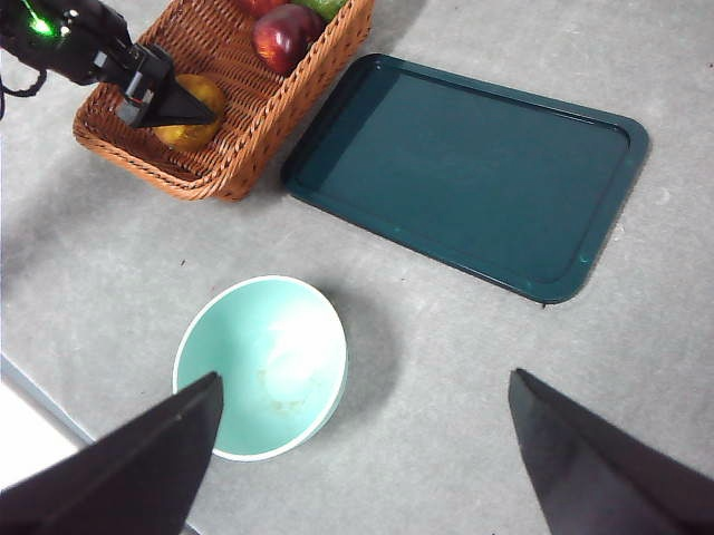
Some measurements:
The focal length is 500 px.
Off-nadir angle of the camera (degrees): 28 degrees
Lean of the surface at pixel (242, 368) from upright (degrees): 26 degrees
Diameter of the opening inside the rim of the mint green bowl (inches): 4 inches
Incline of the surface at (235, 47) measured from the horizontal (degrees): 1 degree
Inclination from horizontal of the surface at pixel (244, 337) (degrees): 69 degrees
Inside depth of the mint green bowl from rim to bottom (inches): 2 inches
